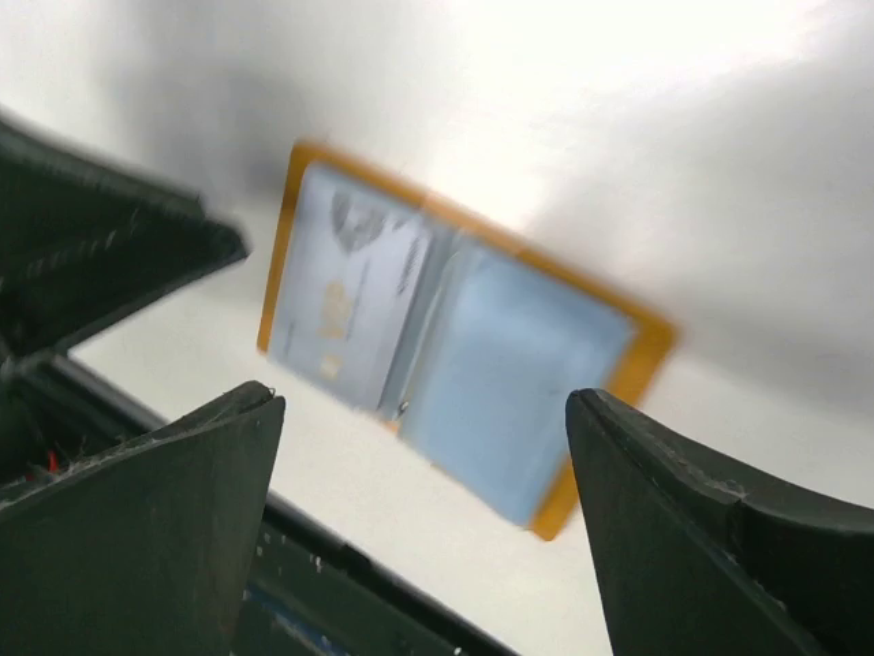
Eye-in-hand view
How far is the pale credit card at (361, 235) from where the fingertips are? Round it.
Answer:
10 cm from the fingertips.
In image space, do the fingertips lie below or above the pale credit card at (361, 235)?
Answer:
In the shot, the fingertips are below the pale credit card at (361, 235).
